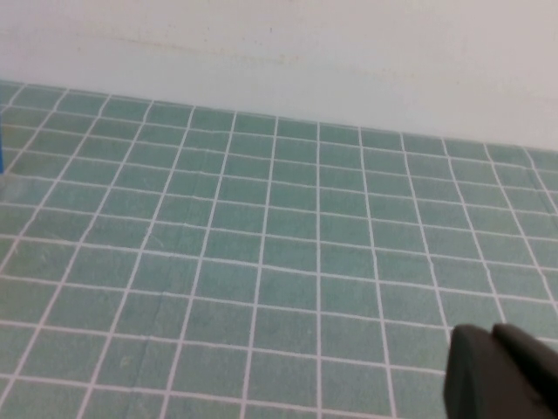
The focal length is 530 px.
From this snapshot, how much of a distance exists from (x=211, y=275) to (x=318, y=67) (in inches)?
10.08

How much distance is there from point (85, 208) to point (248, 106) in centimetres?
21.5

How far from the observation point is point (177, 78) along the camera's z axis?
54.5cm

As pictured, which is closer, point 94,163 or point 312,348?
point 312,348

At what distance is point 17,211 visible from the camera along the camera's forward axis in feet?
1.337

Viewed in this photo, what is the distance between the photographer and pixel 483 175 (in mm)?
521

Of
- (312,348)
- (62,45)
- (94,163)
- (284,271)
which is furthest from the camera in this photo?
(62,45)

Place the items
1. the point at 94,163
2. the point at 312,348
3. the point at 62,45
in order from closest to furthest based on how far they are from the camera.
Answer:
the point at 312,348 → the point at 94,163 → the point at 62,45

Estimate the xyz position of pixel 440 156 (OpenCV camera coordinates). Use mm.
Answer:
(171, -61, 537)

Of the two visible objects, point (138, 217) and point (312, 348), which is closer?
point (312, 348)

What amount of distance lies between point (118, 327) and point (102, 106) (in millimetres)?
277

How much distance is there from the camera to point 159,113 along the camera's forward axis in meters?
0.537

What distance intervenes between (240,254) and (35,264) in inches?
5.67

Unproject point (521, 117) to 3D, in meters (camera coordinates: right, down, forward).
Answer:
(0.257, -0.102, 0.547)

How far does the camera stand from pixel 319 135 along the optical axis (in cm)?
54.0

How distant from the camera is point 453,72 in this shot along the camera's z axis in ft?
1.705

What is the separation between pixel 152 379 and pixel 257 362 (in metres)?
0.065

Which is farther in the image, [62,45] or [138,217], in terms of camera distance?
[62,45]

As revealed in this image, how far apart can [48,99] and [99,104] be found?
0.166 ft

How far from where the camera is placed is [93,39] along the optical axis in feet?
1.731

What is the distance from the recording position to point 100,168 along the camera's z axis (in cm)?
45.9

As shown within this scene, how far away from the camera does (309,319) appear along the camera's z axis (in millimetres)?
362

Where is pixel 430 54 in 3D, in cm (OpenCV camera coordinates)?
(15.2, -15.5, 50.9)
